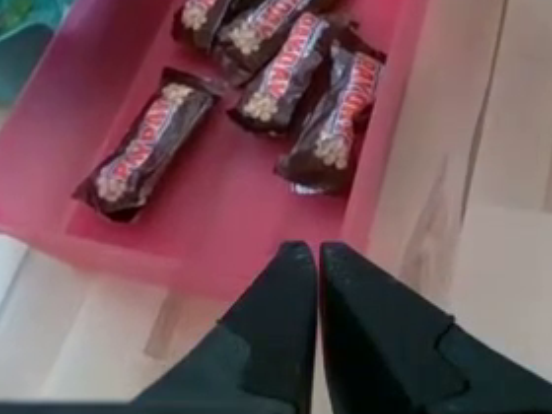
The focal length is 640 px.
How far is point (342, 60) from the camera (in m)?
0.335
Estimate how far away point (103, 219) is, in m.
0.354
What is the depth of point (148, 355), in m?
0.306
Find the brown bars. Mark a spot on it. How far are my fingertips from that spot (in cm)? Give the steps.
Where the fingertips would meet: at (316, 269), depth: about 11.0 cm
Brown bars: at (282, 64), depth: about 34.3 cm
Forward = object depth - fingertip depth = 34.3 - 11.0 = 23.3 cm
Right of the fingertips: about 0.3 cm
Down from the fingertips: about -6.9 cm
Total distance = sqrt(forward^2 + right^2 + down^2) = sqrt(23.3^2 + 0.3^2 + (-6.9)^2) = 24.3 cm
